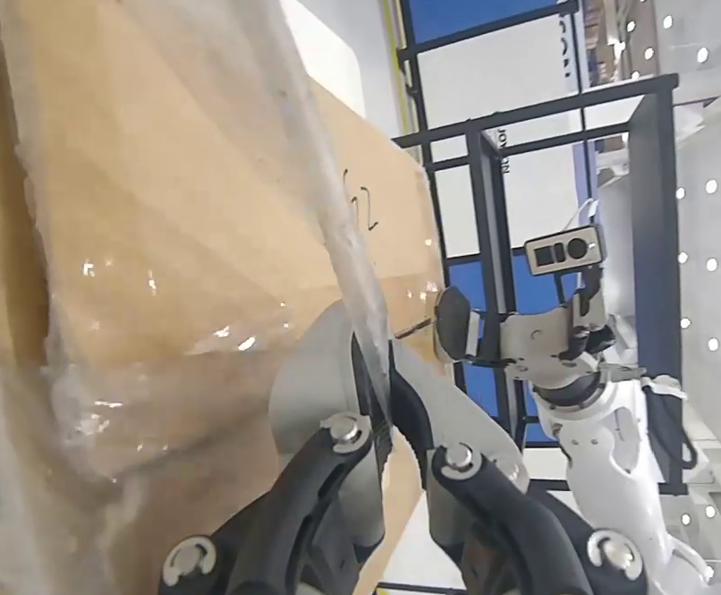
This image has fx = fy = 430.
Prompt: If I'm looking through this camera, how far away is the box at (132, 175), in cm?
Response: 10.3 cm.

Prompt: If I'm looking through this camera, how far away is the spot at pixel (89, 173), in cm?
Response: 9.3 cm.

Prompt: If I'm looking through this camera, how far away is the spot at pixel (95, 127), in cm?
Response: 9.6 cm.

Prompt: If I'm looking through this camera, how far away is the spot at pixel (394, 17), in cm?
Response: 295.1 cm.

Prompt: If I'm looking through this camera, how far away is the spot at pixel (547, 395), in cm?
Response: 35.7 cm.

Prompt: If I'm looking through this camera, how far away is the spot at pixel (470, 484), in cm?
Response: 7.6 cm.

